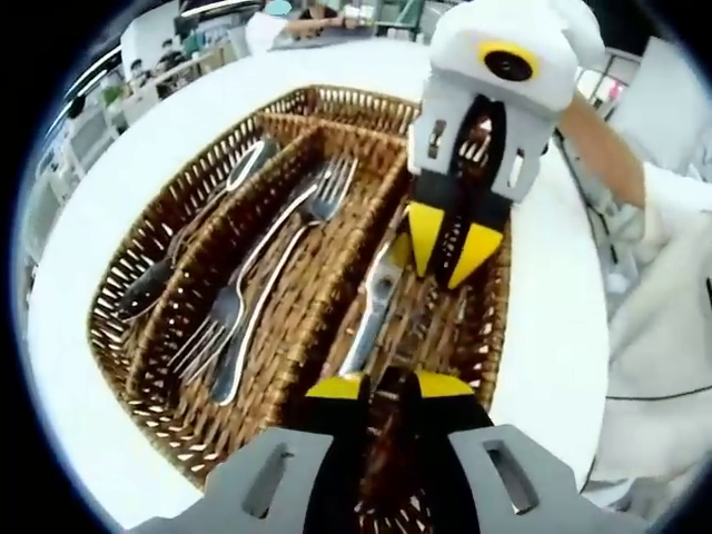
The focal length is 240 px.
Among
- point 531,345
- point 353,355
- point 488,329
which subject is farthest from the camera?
point 531,345

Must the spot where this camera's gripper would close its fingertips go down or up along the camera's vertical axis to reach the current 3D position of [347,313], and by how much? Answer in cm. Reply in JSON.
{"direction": "up", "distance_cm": 2.6}

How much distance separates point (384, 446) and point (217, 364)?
109 mm

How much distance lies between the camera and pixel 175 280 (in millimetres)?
92

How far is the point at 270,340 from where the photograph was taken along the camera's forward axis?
0.416 ft

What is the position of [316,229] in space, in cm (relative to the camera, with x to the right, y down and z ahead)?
(-4.4, -3.1, 16.4)

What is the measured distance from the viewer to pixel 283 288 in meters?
0.141

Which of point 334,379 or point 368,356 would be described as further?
point 368,356

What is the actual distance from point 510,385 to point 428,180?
151mm

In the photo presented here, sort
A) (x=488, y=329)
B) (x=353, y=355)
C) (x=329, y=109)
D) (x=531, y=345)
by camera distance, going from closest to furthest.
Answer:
1. (x=488, y=329)
2. (x=353, y=355)
3. (x=531, y=345)
4. (x=329, y=109)

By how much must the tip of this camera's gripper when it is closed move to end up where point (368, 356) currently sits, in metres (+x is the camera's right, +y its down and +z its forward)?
(-0.002, -0.002, 0.007)

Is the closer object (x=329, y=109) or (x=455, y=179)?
(x=455, y=179)

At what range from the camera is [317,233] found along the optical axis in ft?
0.535

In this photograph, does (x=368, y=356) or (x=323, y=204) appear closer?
(x=368, y=356)

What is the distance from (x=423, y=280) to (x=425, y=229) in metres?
0.037

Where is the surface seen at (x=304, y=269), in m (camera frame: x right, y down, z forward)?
(-0.048, -0.002, 0.150)

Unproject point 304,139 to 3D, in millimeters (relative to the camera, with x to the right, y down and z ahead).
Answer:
(-59, -107, 161)

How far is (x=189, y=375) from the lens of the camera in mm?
99

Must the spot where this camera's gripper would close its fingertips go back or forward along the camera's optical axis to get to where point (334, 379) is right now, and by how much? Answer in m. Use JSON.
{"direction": "back", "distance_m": 0.028}

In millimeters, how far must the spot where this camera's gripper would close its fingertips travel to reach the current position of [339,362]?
19

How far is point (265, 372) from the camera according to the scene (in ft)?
0.387

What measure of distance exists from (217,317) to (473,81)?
20.8 cm

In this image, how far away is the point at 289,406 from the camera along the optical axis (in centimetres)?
8.8

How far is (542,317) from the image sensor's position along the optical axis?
16.7cm

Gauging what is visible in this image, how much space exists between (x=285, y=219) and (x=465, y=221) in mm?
126

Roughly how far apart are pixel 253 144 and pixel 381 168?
5.35 inches

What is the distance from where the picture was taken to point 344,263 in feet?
0.362
